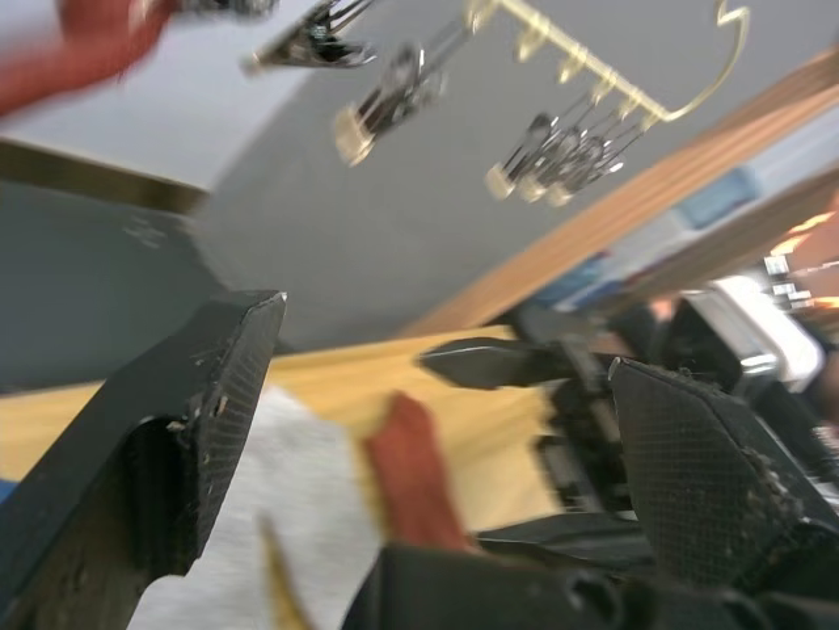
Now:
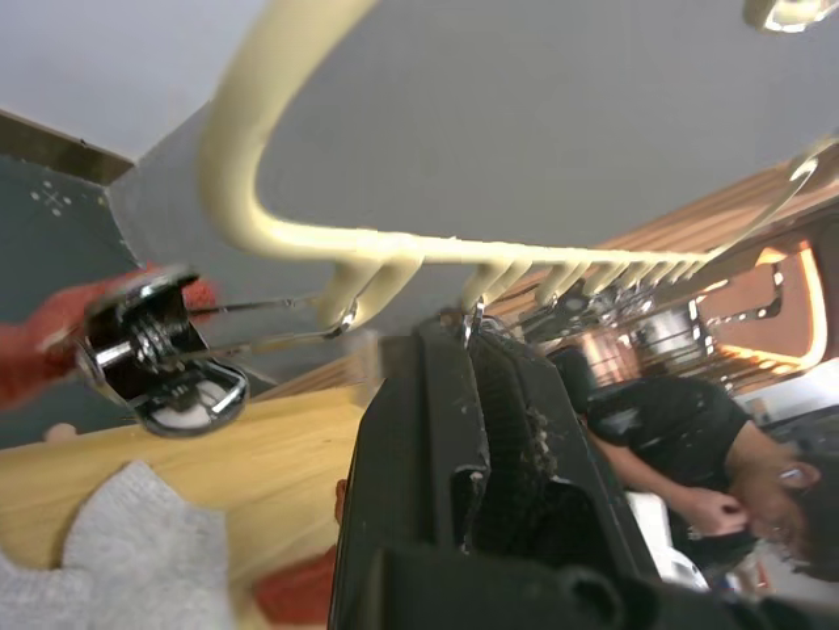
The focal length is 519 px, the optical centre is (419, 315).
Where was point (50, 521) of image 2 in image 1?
hidden
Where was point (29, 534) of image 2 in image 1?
hidden
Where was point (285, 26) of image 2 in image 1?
out of view
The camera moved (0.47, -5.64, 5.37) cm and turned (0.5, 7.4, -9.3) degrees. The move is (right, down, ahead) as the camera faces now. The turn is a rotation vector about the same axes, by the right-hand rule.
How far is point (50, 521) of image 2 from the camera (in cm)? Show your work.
Match in image 1: hidden, so can't triangulate
Depth by eye ~ 27.5 cm
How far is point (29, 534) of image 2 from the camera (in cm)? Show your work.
Match in image 1: hidden, so can't triangulate
Depth by eye ~ 26.4 cm
